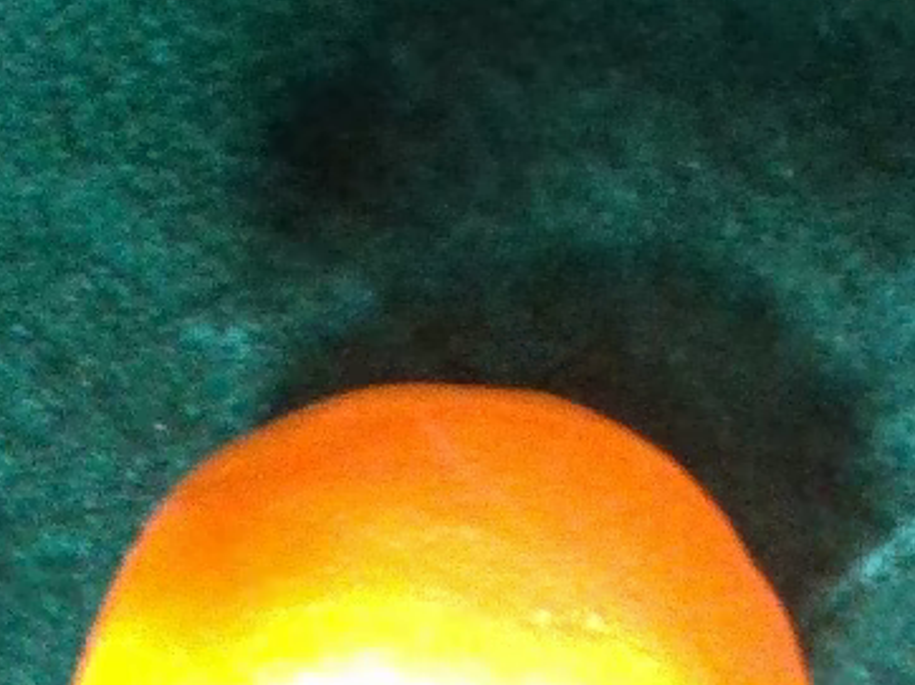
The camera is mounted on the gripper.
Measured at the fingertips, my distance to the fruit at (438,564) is 1.5 centimetres.
